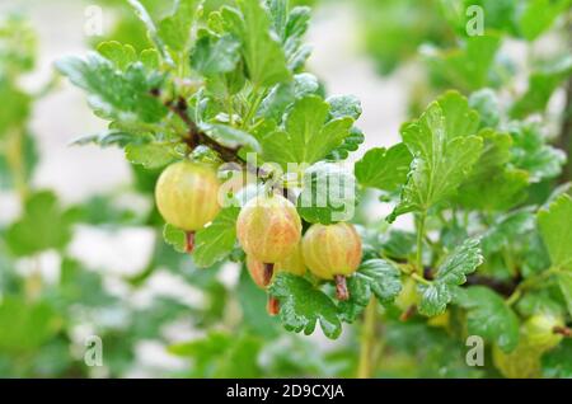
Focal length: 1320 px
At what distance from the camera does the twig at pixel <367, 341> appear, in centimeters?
Approximately 46 centimeters.

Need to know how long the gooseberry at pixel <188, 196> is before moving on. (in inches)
Around 1 inch long.

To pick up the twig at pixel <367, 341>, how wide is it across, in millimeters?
About 4 millimeters.

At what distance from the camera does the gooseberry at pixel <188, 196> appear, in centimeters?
Depth: 34 centimeters.

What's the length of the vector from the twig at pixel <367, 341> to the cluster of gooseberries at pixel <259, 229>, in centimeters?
They're about 14 centimeters apart.

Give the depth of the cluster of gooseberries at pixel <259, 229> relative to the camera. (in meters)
About 0.34 meters.

